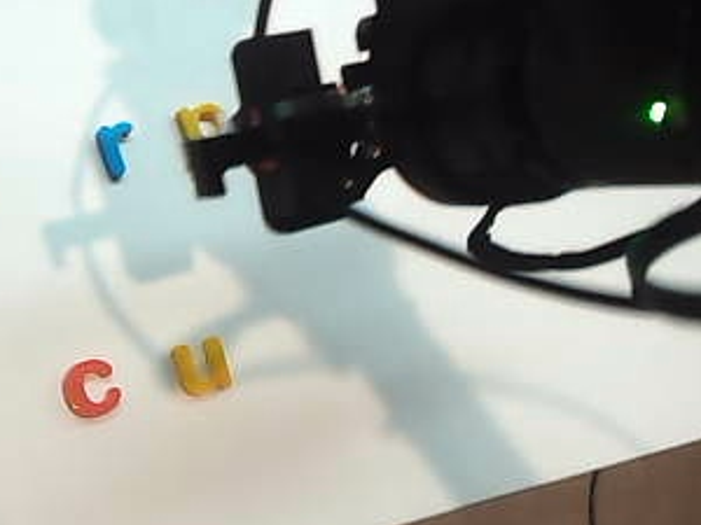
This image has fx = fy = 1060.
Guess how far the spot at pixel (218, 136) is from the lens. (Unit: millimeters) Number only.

287

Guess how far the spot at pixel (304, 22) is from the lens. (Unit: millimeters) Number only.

529

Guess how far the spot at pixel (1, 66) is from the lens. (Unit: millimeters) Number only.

449

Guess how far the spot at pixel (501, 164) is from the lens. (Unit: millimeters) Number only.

287

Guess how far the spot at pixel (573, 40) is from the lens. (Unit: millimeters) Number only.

240

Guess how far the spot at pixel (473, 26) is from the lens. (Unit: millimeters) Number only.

283

